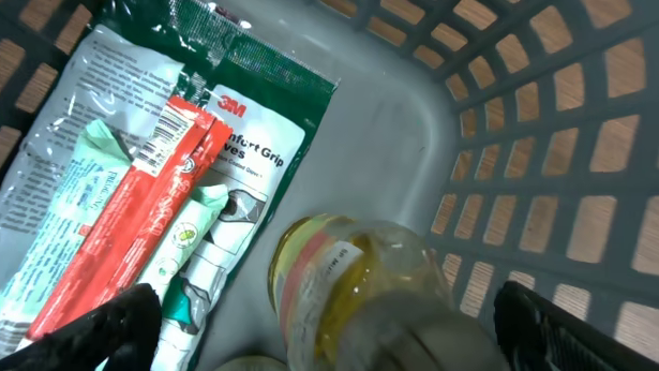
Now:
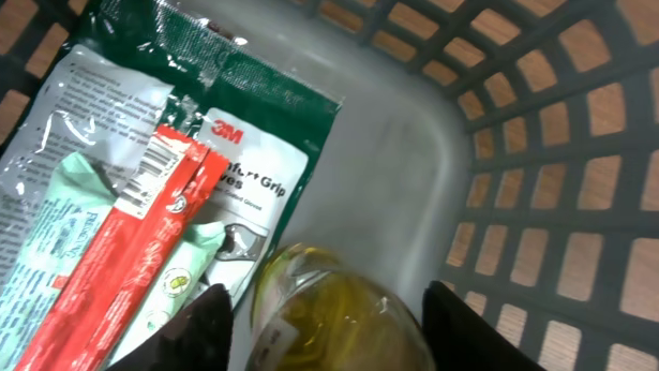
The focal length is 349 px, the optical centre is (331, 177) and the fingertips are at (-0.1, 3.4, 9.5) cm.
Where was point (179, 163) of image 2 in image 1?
[189, 129]
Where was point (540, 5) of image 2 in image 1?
out of view
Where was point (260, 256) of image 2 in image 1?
[260, 219]
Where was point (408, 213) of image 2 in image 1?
[397, 186]
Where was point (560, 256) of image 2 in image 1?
[524, 217]
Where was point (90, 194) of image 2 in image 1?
[111, 156]
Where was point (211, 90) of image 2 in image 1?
[218, 69]
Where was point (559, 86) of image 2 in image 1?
[531, 67]
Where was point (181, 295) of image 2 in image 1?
[189, 247]
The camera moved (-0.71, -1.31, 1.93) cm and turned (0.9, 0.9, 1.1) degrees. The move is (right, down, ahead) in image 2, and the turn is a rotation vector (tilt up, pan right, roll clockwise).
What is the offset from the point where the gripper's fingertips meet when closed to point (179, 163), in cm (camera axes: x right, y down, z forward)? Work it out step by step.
In image 1: (189, 129)
Lens distortion: small
Corrected for the turn = (189, 129) rotated by (-0.9, -0.9, -1.1) degrees = (182, 137)
Parallax in y = 137 - 163 = -26 px
Pixels from centre = 137 - 177 = -40 px
Depth = (focal length × move down - pixels from centre × move ahead) / parallax = (349 × (-1.31) - (-40) × 1.93) / (-26) = (-457.19 - (-77.2)) / (-26) = -379.99 / (-26) = 14.6 cm
Right of the camera = (x - centre x) × depth / focal length = (179 - 331) × 14.6 / 349 = -6.4 cm
Down from the camera = (y - centre y) × depth / focal length = (163 - 177) × 14.6 / 349 = -0.6 cm
Offset = (right, down, depth) - fingertips = (-6.4, -0.6, 14.6) - (-0.1, 3.4, 9.5) = (-6.3, -4.0, 5.1) cm
Between the fingers? no
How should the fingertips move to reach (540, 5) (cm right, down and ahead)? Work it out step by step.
In image 1: out of view, so can't triangulate
Depth by eye ≈ 14.5 cm
Right of the camera = (x - centre x) × depth / focal length = (540 - 331) × 14.5 / 349 = 8.7 cm
Down from the camera = (y - centre y) × depth / focal length = (5 - 177) × 14.5 / 349 = -7.1 cm
Offset = (right, down, depth) - fingertips = (8.7, -7.1, 14.5) - (-0.1, 3.4, 9.5) = (8.8, -10.5, 5.0) cm
Between the fingers? no
